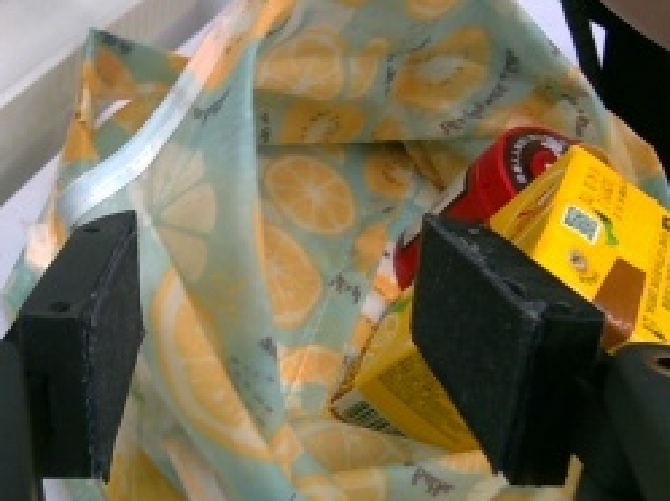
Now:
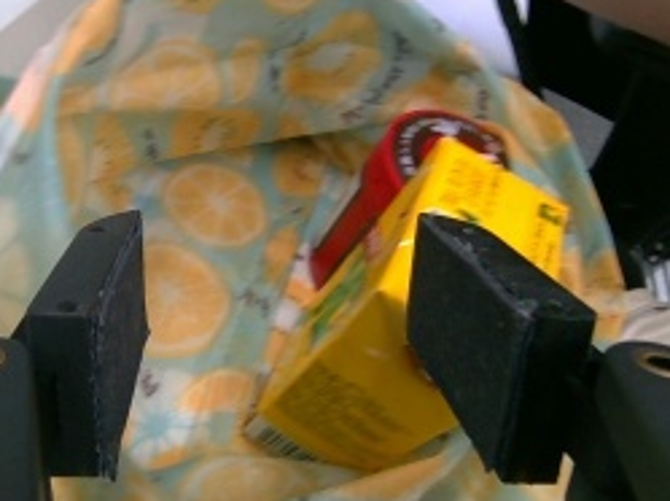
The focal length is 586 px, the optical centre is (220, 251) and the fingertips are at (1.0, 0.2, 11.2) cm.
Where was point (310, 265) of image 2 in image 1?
[394, 262]
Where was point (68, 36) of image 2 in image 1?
[260, 7]
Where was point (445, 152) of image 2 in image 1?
[577, 159]
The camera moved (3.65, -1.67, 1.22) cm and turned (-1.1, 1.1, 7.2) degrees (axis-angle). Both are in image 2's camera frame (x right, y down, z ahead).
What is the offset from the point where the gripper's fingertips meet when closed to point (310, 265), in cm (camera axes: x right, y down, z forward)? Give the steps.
Same point in image 1: (394, 262)
Lens distortion: small
With the camera's turn undone = (394, 262) rotated by (1.1, -1.1, -7.2) degrees = (381, 230)
Shift in x = 381 − 310 = 71 px
Pixels from centre = 381 − 220 = 161 px
Depth = (focal length × move right − pixels from centre × move ahead) / shift = (586 × 3.65 − 161 × 1.22) / 71 = (2138.9 − 196.42) / 71 = 1942.48 / 71 = 27.4 cm
Right of the camera = (x − centre x) × depth / focal length = (310 − 220) × 27.4 / 586 = 4.2 cm
Down from the camera = (y − centre y) × depth / focal length = (265 − 251) × 27.4 / 586 = 0.7 cm
From the fingertips = (right, down, depth) − fingertips = (4.2, 0.7, 27.4) − (1.0, 0.2, 11.2) = (3.2, 0.5, 16.2) cm
If I closed now, would that point be between the fingertips? no
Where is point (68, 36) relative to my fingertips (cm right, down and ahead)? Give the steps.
Same point in image 1: (260, 7)
Lens distortion: small
With the camera's turn undone = (260, 7) rotated by (1.1, -1.1, -7.2) degrees = (217, -9)
Shift in x = 217 − 68 = 149 px
Pixels from centre = 217 − 220 = -3 px
Depth = (focal length × move right − pixels from centre × move ahead) / shift = (586 × 3.65 − (-3) × 1.22) / 149 = (2138.9 − (-3.66)) / 149 = 2142.56 / 149 = 14.4 cm
Right of the camera = (x − centre x) × depth / focal length = (68 − 220) × 14.4 / 586 = -3.7 cm
Down from the camera = (y − centre y) × depth / focal length = (36 − 251) × 14.4 / 586 = -5.3 cm
From the fingertips = (right, down, depth) − fingertips = (-3.7, -5.3, 14.4) − (1.0, 0.2, 11.2) = (-4.7, -5.5, 3.2) cm
If I closed now, would that point be between the fingertips? no
